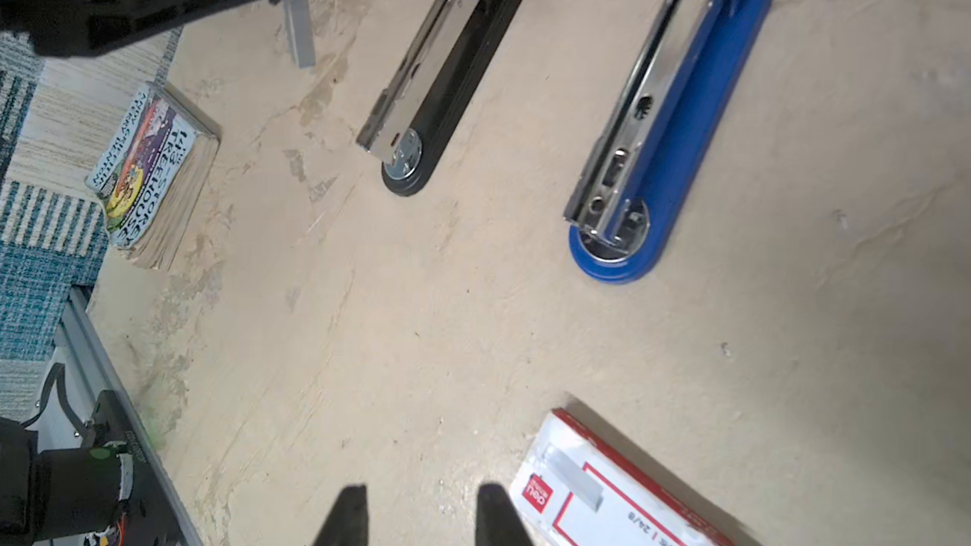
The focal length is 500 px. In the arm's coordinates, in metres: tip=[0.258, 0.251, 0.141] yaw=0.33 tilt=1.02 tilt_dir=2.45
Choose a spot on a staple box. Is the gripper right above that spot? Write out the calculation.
Staple box: at (612, 533)
Spot straight below the gripper: (626, 474)
Gap right in the picture: about -0.007 m
Gap up in the picture: about -0.019 m
Picture right, in the arm's axes = (cos(yaw), sin(yaw)) = (cos(0.33), sin(0.33)) = (0.946, 0.324)
Picture up, in the arm's axes = (-sin(yaw), cos(yaw)) = (-0.324, 0.946)
Move = gap right * picture right + gap up * picture up = -0.007 * (0.946, 0.324) + (-0.019) * (-0.324, 0.946) = (0.000, -0.020) m
Target = tip + move = (0.258, 0.251) + (0.000, -0.020) = (0.258, 0.231) m
Length of the move = sqrt(0.000^2 + (-0.020)^2) = 0.02000 m
Lined up (within 0.02 m)? 0.02000 >= 0.02, so no
